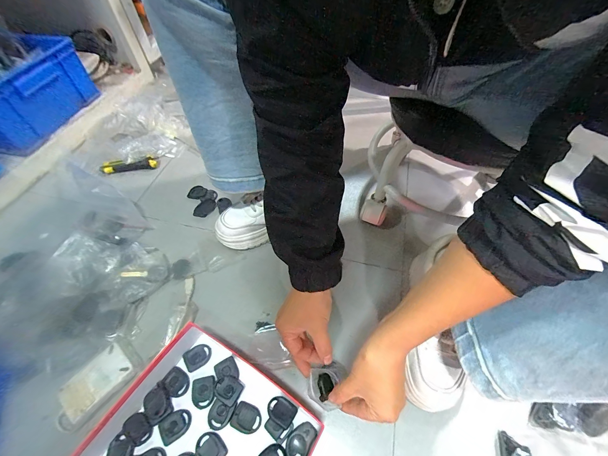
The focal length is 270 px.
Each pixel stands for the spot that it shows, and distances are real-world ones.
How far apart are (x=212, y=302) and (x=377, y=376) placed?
1.008 ft

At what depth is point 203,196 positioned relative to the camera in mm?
601

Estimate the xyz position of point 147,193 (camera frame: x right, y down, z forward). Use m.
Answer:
(-0.359, -0.078, 0.618)

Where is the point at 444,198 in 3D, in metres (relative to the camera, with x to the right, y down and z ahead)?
(0.318, -0.067, 0.610)

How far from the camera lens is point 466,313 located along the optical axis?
0.751 feet

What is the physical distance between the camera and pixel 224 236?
500 mm

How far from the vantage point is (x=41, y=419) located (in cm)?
38.1

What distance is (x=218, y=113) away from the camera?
0.382 m

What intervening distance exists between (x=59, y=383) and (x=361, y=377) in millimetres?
451

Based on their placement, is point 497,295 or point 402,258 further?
point 402,258

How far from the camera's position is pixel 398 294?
0.469 metres

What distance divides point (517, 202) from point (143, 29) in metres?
1.088

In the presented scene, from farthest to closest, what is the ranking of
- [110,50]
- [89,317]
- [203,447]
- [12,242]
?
[110,50] > [12,242] > [89,317] > [203,447]

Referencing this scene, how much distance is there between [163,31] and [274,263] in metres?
0.367

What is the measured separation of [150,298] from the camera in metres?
0.470

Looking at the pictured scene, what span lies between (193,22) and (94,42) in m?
0.807

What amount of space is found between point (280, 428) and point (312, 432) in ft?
0.142

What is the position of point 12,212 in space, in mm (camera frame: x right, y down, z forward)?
(-660, -35, 610)

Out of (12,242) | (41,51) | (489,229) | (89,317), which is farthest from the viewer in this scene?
(41,51)

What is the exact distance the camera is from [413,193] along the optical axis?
0.627 meters

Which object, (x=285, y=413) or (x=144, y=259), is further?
(x=144, y=259)

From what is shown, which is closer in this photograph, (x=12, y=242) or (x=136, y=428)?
(x=136, y=428)

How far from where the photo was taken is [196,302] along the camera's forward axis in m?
0.467
